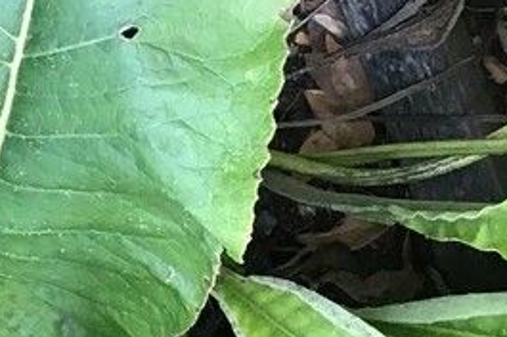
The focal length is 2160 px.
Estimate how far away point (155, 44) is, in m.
0.69
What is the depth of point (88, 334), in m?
0.75
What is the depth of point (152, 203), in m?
0.71
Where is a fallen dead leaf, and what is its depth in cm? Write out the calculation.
Position in the image: (335, 96)
Endpoints: (326, 4), (341, 148)
Span in the image = sqrt((341 - 326)**2 + (148 - 4)**2) = 145 px
Actual span ~ 6.1 cm
Distance from the camera = focal length * actual span / span in the image = 2160 * 6.1 / 145 = 90.9 cm
